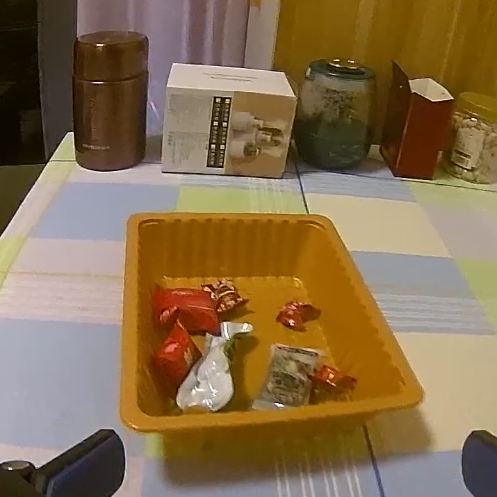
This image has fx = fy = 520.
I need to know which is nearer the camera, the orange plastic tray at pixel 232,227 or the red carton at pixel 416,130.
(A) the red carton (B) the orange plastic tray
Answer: (B)
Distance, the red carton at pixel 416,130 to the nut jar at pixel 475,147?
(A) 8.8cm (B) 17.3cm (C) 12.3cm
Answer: (C)
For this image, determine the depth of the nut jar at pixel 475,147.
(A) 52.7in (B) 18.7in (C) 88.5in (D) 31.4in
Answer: (D)
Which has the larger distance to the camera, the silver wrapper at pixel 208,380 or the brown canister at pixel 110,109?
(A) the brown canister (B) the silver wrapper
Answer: (A)
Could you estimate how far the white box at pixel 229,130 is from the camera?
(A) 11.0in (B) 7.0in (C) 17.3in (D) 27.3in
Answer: (D)
